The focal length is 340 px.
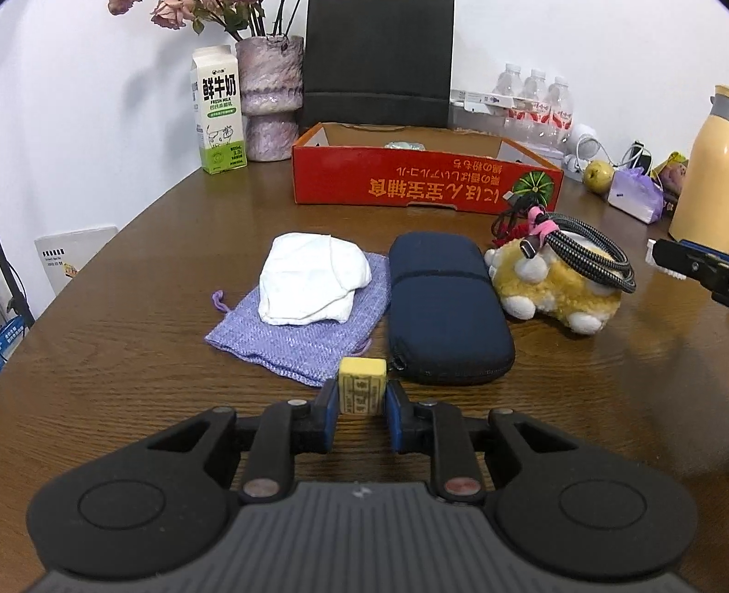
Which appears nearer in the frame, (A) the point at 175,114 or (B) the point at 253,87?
(B) the point at 253,87

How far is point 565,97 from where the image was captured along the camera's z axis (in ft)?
1.840

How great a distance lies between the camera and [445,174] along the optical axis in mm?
362

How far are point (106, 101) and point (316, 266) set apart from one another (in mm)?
806

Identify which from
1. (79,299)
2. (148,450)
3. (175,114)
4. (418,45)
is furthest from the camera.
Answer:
(175,114)

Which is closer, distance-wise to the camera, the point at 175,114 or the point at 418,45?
the point at 418,45

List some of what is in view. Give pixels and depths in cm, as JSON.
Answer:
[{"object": "navy zip case", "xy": [446, 304], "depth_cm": 19.4}, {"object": "red cardboard box", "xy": [424, 180], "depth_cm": 36.8}, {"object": "small yellow block", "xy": [362, 385], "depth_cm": 14.3}, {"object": "milk carton", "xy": [218, 111], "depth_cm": 47.7}, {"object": "white cloth", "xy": [311, 279], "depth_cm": 23.5}, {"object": "purple pouch", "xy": [300, 330], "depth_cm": 20.3}]

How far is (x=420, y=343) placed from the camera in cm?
17.5

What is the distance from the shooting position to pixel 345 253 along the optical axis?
0.261 metres

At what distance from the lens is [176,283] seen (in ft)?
0.845

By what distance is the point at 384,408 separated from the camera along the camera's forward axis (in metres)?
0.147

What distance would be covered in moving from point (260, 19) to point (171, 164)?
40.9 cm

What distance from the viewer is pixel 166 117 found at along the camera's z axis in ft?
1.980

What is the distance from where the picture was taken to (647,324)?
0.226 m

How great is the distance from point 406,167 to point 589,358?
26.9 centimetres

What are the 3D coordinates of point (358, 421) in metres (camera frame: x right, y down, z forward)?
(-0.003, 0.062, 0.162)

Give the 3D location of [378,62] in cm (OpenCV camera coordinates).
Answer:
(2.3, -39.8, 48.6)

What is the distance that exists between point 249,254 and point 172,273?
7.3 centimetres
